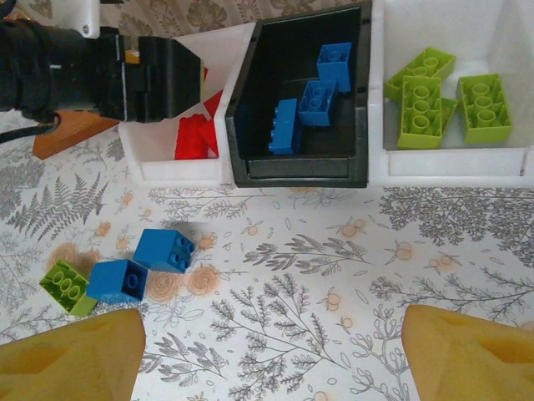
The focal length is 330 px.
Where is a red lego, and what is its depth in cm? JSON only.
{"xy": [192, 146], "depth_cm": 36.0}
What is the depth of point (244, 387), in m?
0.24
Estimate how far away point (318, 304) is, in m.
0.26
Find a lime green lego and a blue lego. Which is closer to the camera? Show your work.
Lime green lego: at (63, 283), depth ≈ 32.2 cm
Blue lego: at (118, 281), depth ≈ 29.0 cm
Comparison: 29.0 < 32.2
Answer: blue lego
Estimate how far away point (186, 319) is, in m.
0.29
